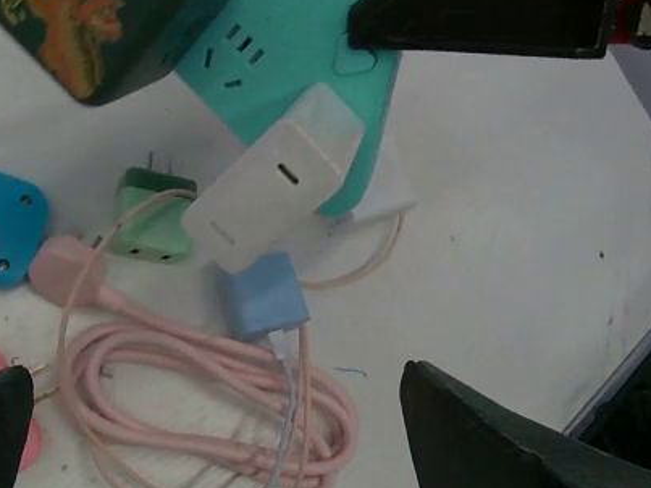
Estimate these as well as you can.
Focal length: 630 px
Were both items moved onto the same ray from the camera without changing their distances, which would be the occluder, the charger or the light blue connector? the charger
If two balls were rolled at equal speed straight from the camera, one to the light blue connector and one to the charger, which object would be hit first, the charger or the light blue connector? the charger
